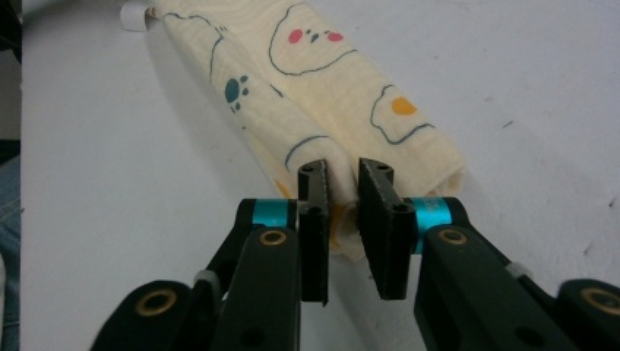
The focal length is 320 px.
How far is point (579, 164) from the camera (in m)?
0.11
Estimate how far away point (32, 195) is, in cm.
18.7
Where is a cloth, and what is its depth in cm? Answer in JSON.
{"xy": [322, 94], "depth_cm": 14.6}
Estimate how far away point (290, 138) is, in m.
0.12
